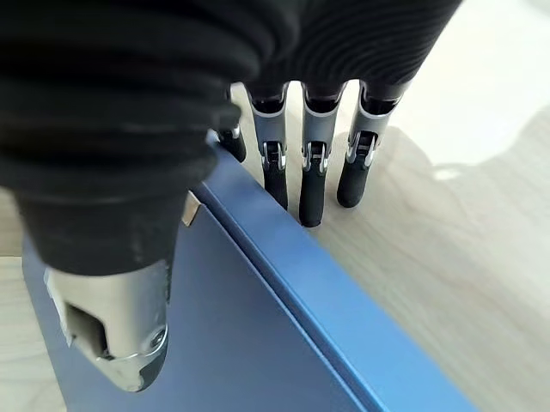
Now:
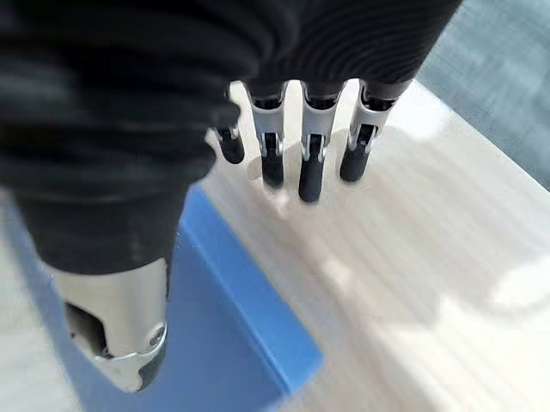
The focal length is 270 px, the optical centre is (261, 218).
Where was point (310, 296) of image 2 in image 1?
[461, 345]
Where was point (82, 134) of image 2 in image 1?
on the gripper
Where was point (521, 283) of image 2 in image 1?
out of view
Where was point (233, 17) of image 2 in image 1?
on the gripper
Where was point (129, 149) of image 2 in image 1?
on the gripper
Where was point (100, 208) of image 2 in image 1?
on the gripper
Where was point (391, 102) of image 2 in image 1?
on the gripper
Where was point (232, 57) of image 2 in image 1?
on the gripper
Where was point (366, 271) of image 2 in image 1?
[546, 309]
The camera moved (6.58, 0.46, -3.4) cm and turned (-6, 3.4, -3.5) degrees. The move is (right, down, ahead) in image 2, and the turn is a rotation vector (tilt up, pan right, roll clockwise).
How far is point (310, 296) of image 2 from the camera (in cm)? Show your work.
Same point in image 1: (461, 345)
Lens distortion: small
Corrected for the turn = (461, 345) rotated by (6, -3.4, 3.5) degrees = (423, 318)
Parallax in x = 423 - 310 = 113 px
Pixels from centre = 423 - 261 = 162 px
Depth = (focal length * move right - pixels from centre * move ahead) / parallax = (270 * 6.58 - 162 * (-3.4)) / 113 = (1776.6 - (-550.8)) / 113 = 2327.4 / 113 = 20.6 cm
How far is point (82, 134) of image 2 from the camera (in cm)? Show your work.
Same point in image 1: it moves with the camera, so can't triangulate
Estimated depth ≈ 4.3 cm
